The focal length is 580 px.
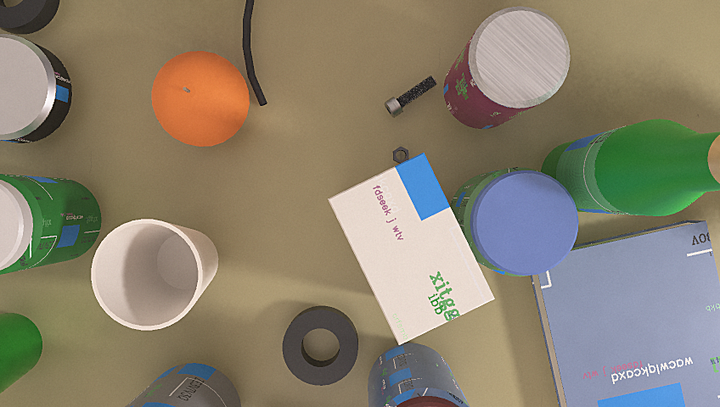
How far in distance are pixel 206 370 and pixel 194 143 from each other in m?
0.19

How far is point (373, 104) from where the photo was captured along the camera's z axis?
1.627ft

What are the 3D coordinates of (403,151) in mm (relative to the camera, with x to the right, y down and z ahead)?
(37, -44, 494)

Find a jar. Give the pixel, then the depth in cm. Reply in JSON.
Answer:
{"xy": [516, 220], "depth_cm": 39.5}

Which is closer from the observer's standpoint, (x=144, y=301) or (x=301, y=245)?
(x=144, y=301)

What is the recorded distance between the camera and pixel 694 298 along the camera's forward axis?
47.2 centimetres

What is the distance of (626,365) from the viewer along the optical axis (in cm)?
47.2

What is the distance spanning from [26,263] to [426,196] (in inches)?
11.08

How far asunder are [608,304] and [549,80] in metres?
0.20

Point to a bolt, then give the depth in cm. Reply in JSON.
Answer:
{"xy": [408, 97], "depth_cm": 48.4}

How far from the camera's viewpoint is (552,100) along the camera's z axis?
496 mm

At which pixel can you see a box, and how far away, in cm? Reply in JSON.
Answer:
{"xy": [411, 248], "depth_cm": 33.6}

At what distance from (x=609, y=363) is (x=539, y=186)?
18.0 cm

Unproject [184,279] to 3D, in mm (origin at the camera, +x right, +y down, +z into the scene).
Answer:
(-149, 64, 493)

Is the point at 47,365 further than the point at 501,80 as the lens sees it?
Yes

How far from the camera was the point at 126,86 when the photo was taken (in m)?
0.50

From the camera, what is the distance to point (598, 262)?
0.47 meters

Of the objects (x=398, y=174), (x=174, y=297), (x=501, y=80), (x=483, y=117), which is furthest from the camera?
(x=174, y=297)

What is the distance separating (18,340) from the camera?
1.508 ft

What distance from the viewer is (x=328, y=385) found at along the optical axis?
498 mm
